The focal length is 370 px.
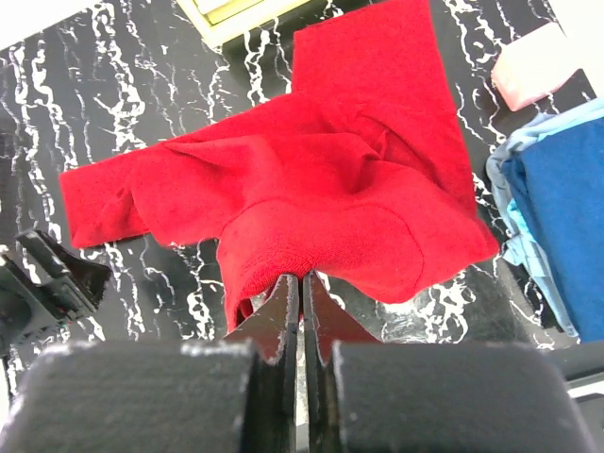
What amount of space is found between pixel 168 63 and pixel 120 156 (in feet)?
0.52

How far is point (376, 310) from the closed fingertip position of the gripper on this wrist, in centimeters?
33.5

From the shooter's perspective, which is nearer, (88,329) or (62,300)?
(62,300)

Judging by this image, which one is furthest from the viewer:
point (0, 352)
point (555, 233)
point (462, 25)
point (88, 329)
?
point (88, 329)

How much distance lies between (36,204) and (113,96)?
20.8 cm

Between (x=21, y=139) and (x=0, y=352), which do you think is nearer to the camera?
(x=0, y=352)

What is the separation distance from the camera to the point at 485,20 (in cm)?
47.4

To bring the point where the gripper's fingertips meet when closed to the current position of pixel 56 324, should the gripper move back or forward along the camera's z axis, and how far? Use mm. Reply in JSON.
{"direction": "forward", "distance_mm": 202}

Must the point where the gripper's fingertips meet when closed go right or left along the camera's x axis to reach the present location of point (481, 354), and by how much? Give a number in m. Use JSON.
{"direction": "right", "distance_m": 0.018}

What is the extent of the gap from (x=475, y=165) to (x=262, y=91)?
0.30m

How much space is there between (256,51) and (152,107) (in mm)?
176

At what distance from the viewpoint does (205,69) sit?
542 millimetres

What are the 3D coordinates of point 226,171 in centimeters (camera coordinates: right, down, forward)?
(-9.4, -7.0, 43.5)

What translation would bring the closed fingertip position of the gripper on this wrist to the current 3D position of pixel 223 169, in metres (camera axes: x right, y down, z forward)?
(-0.095, -0.091, 0.286)

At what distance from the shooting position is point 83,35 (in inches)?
23.26

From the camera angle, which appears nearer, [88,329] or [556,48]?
[556,48]

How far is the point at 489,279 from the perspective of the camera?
0.44m

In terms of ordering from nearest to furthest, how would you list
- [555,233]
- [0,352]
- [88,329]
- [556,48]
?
[0,352] → [555,233] → [556,48] → [88,329]

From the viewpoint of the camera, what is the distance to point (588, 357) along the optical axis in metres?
0.41

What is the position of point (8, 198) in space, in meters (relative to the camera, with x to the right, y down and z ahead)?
(-0.475, -0.051, 0.585)

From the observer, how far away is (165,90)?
551 millimetres

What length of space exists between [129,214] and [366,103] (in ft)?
1.17

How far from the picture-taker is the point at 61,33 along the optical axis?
599mm

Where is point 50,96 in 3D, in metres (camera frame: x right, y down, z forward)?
(-0.413, -0.216, 0.591)

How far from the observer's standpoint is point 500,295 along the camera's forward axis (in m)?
0.44

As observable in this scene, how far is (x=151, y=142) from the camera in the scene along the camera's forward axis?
54.6 cm

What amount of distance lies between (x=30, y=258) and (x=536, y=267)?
27.54 inches
